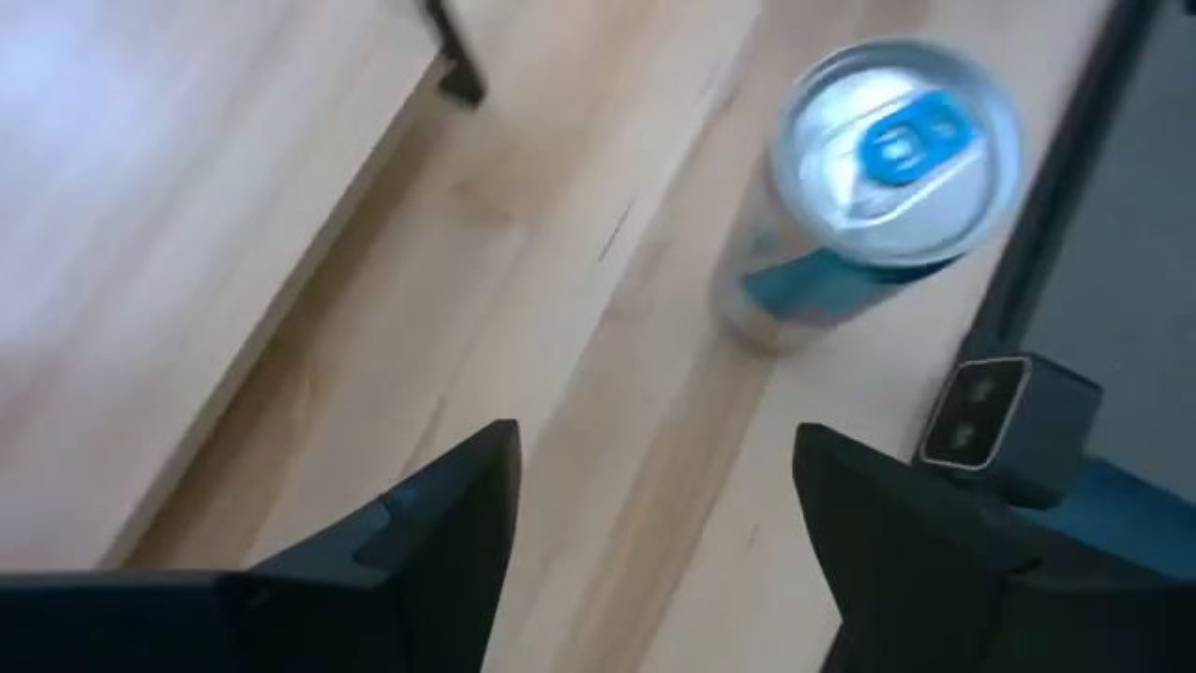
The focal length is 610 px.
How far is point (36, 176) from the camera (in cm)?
23.8
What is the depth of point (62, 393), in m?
0.22
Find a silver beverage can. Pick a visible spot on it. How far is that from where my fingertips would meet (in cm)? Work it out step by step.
Where the fingertips would meet: at (659, 447), depth ≈ 11.0 cm
Silver beverage can: at (886, 184), depth ≈ 12.6 cm
Forward = object depth - fingertip depth = 12.6 - 11.0 = 1.6 cm
Right of the fingertips ≈ 4.9 cm
Down from the fingertips ≈ -5.2 cm
Total distance = sqrt(forward^2 + right^2 + down^2) = sqrt(1.6^2 + 4.9^2 + (-5.2)^2) = 7.3 cm
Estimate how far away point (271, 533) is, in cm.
25.5
